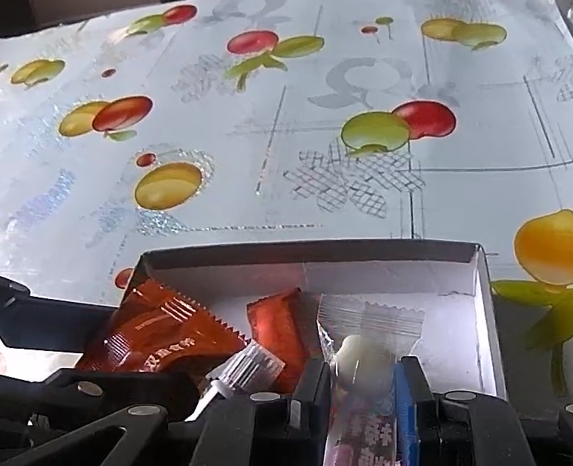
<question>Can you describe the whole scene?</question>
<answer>A white open box sits on a pale, shiny table cover printed with red, yellow and green fruit-like shapes. Inside the box are orange-red packets and a clear packet with something pale and round in it. Black gripper parts reach in along the bottom of the view.</answer>
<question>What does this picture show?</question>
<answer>It shows a gripper over a white box holding small packets, on a table cover printed with colourful fruit-like shapes.</answer>
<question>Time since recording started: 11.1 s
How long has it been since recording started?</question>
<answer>11.1 seconds</answer>
<question>From the white cardboard box @ (483, 303), how far is the spot at (35, 412)? No need to be exact.</question>
<answer>22 centimeters.</answer>
<question>What's the distance to the fruit-print cloth @ (279, 117) from the camera position? No need to be exact.</question>
<answer>46 centimeters.</answer>
<question>Let me know the depth of the white cardboard box @ (483, 303). No need to be exact.</question>
<answer>26 centimeters.</answer>
<question>How far back from the lens is the spot at (439, 148)? No need to be exact.</question>
<answer>40 centimeters.</answer>
